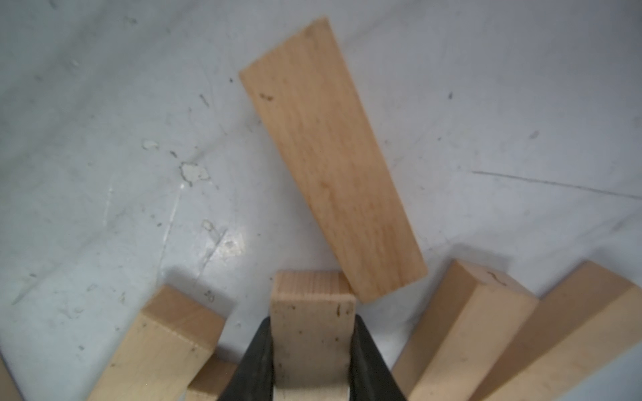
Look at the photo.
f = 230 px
Prompt: I'm aiming for the wood block near (480, 306): left or right from here?
[a] left
[b] right
Response: b

Prompt: how far away is the plain wooden block near (163, 351) from the camera in this shot
[a] 3.1 inches
[b] 1.9 inches
Response: a

Prompt: What side-to-side motion aligns the claw with the plain wooden block near (163, 351)?
[a] 2.1 inches to the left
[b] 2.1 inches to the right
Response: a

